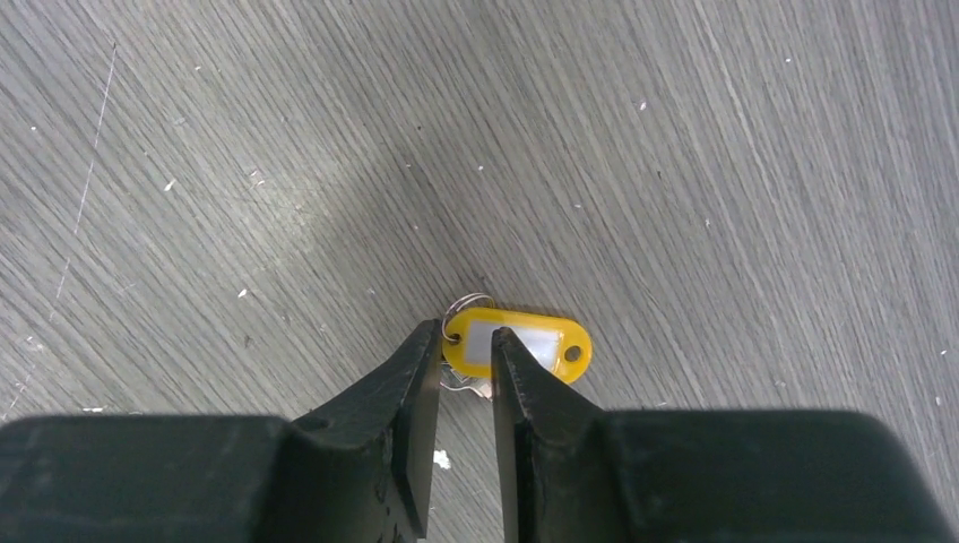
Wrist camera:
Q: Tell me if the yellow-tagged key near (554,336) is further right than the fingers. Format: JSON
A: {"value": true}
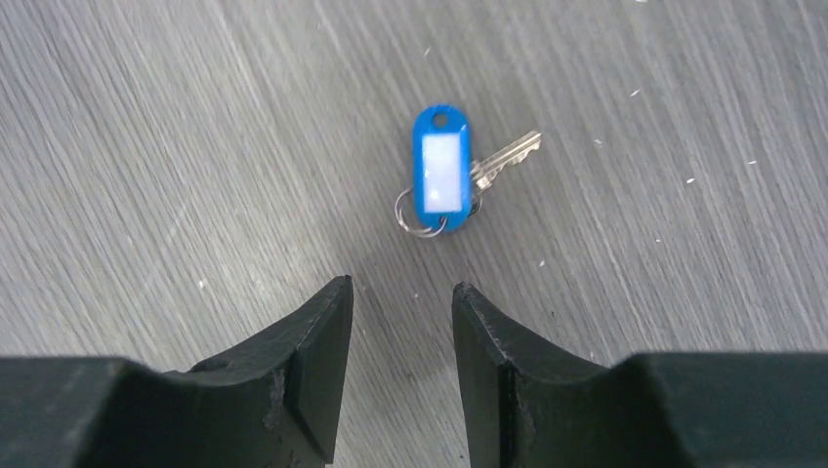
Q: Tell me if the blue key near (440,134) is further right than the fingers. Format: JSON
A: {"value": true}
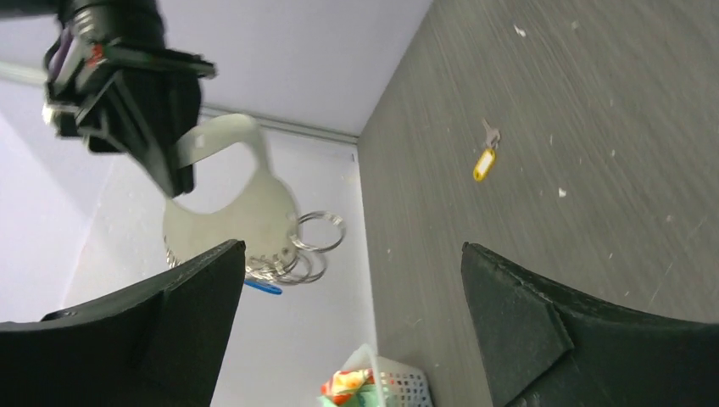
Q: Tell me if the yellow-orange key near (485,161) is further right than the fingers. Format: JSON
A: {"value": true}
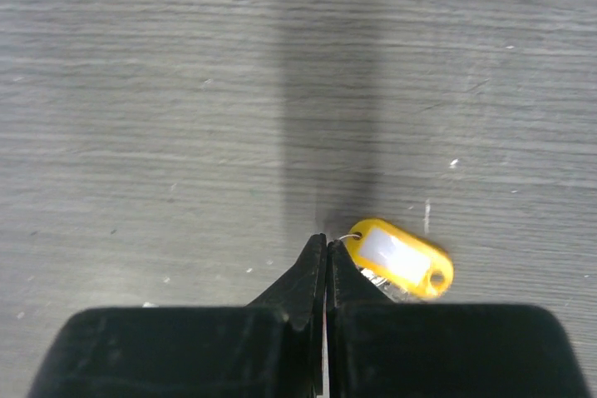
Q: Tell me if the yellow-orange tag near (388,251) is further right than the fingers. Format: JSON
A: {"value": true}
